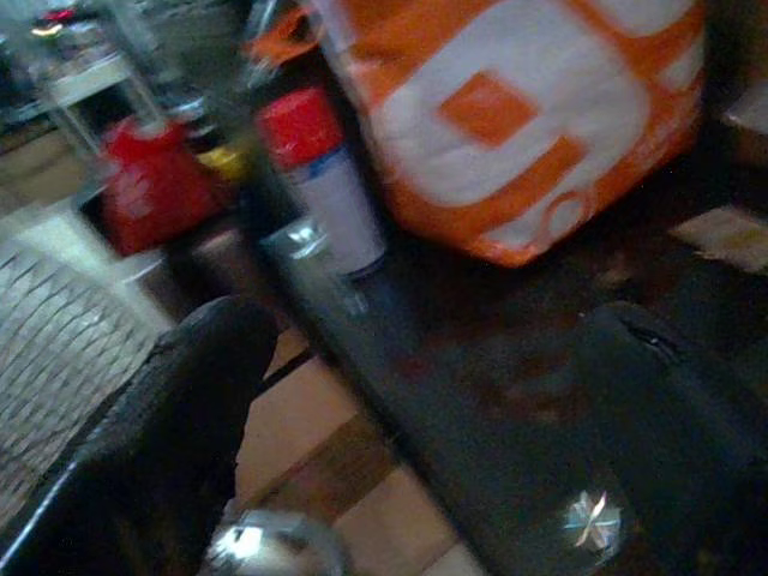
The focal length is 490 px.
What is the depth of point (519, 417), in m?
0.344
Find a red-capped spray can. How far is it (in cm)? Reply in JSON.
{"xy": [300, 126], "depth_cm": 40.0}
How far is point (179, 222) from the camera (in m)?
0.946
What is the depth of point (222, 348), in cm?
8.0
